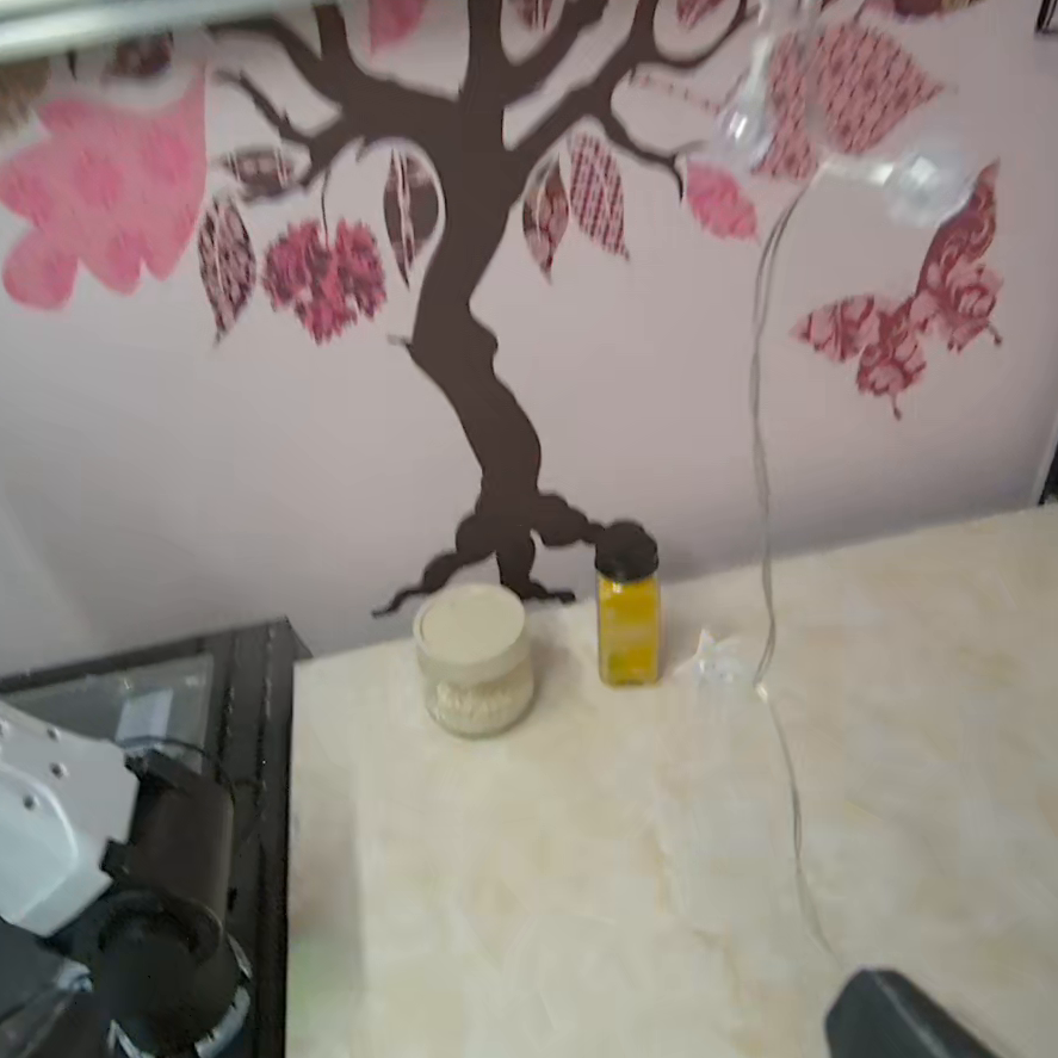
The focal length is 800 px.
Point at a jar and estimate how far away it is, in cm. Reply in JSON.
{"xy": [472, 647], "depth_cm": 56.1}
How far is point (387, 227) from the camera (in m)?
0.558
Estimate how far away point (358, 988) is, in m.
0.452
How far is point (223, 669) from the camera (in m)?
0.675
